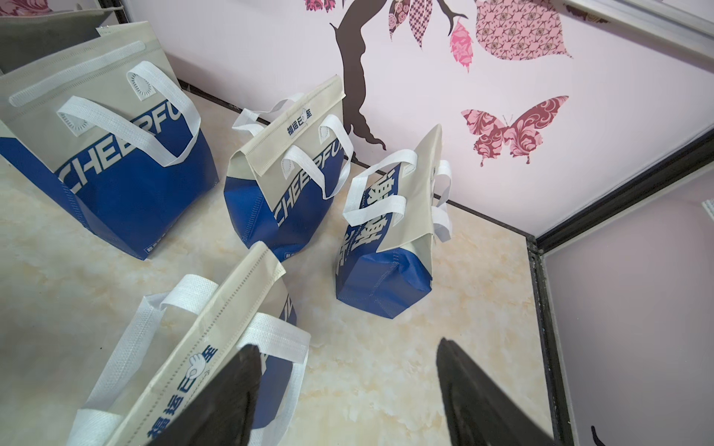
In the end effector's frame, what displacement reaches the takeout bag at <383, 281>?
0.049 meters right; 0.158 meters down; 0.226 meters forward.

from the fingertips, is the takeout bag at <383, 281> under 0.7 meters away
Yes.

